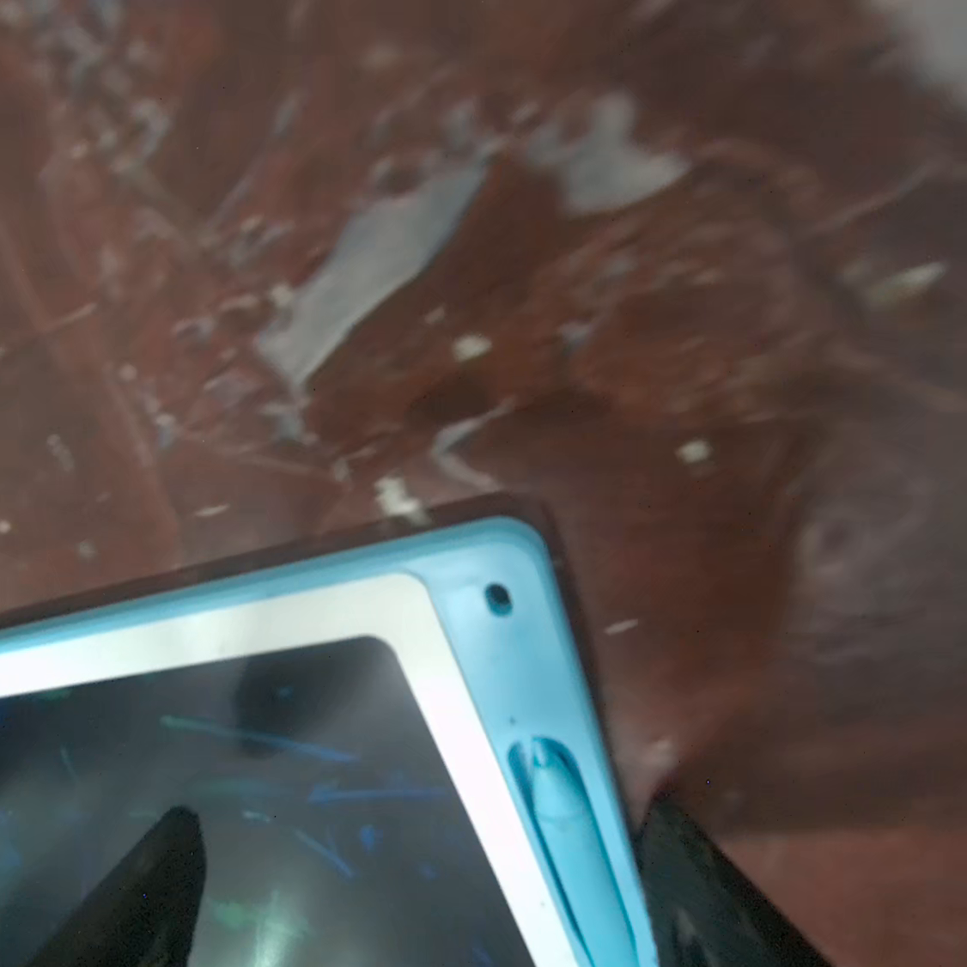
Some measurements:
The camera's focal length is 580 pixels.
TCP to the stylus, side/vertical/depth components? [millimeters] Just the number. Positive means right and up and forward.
(22, 6, 1)
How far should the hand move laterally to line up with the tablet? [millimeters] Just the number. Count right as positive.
-12
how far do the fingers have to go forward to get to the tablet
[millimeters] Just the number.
9
